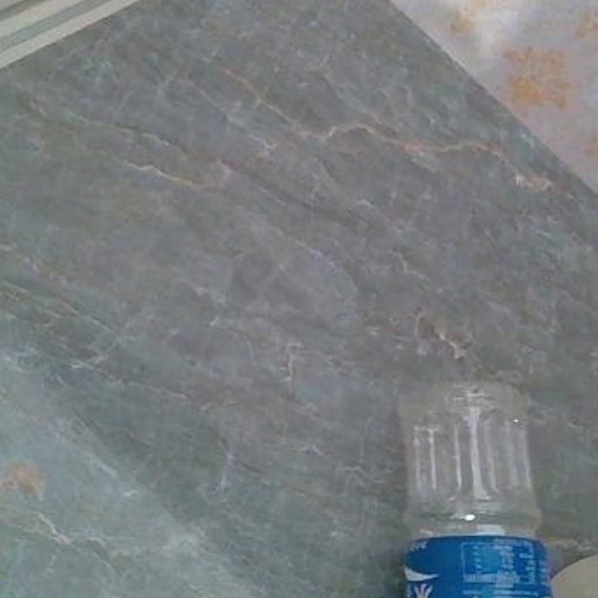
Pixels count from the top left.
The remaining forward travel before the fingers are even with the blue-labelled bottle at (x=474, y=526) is 0.147 metres.
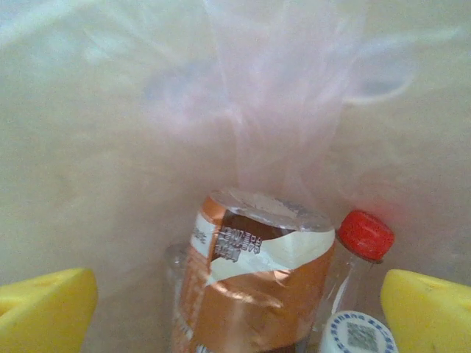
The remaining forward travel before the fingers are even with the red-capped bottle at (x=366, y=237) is 0.067 metres.
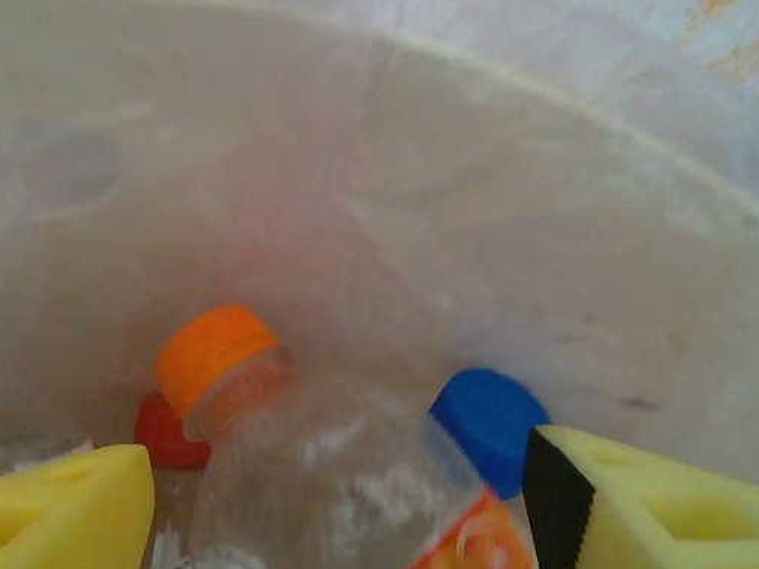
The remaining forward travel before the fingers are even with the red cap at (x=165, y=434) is 0.077 metres.
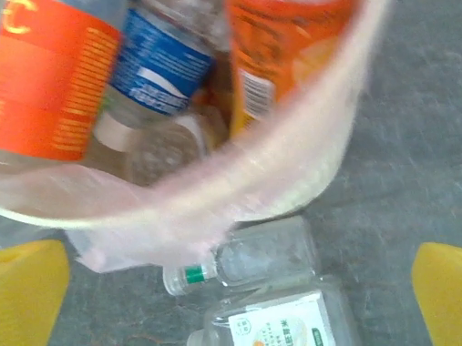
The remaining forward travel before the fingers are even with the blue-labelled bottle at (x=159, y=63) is 0.138 metres.
